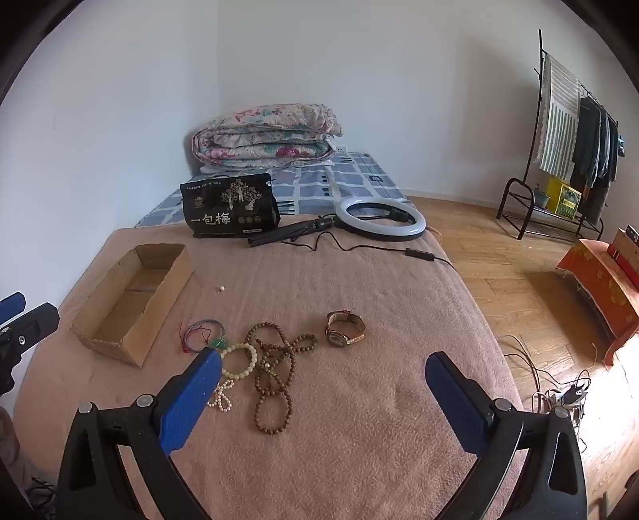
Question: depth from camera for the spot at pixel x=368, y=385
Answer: 301 mm.

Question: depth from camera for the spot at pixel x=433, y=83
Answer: 1158 mm.

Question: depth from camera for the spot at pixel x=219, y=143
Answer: 1005 mm.

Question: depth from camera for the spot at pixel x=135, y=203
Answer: 697 mm.

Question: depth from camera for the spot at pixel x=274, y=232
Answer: 551 mm.

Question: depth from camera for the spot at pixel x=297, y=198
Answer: 808 mm.

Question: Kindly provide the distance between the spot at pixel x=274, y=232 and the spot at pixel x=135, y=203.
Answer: 631 mm.

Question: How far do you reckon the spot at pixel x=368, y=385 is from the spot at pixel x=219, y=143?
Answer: 1209 mm.

